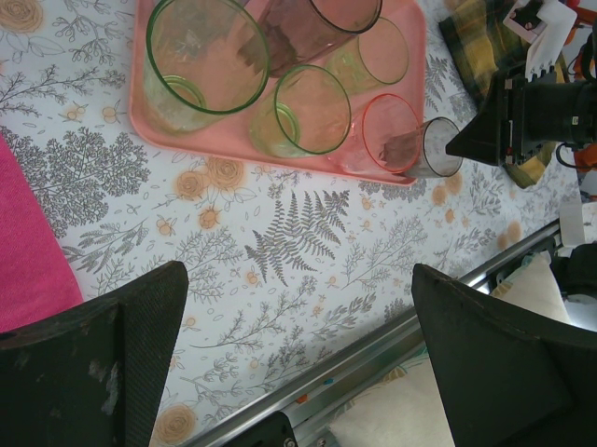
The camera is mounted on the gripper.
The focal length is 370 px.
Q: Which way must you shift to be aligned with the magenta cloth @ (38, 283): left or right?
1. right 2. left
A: 2.
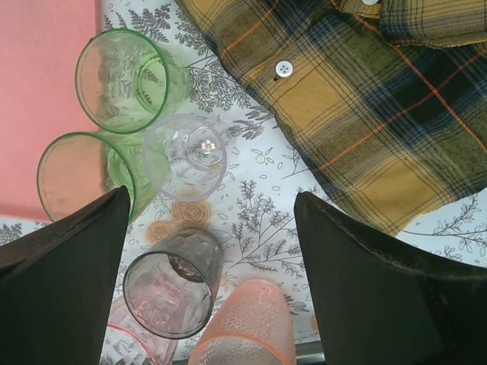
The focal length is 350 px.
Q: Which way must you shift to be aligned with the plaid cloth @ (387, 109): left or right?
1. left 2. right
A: 2.
